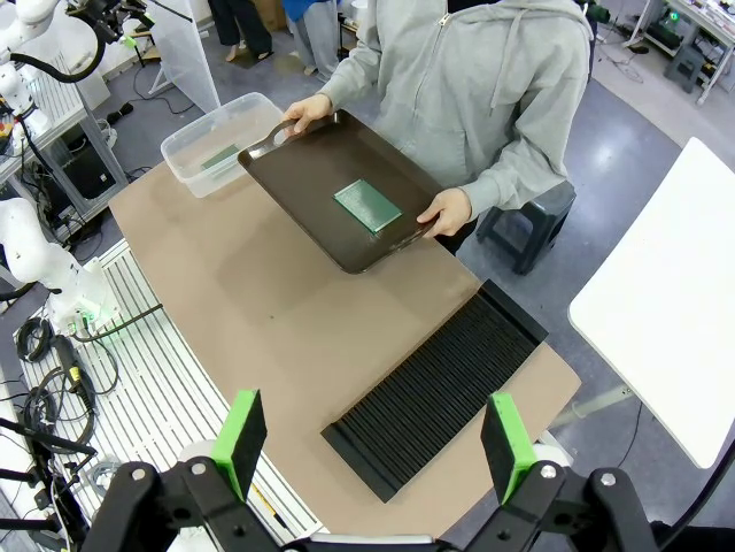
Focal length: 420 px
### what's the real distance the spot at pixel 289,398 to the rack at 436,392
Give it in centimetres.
29.3 cm

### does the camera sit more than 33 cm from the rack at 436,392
yes

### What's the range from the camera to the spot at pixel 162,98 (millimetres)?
2490 mm

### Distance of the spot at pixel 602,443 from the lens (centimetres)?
153.3 cm

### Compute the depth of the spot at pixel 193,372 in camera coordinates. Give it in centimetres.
95.3 cm

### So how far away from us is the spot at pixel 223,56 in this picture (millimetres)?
2719 mm

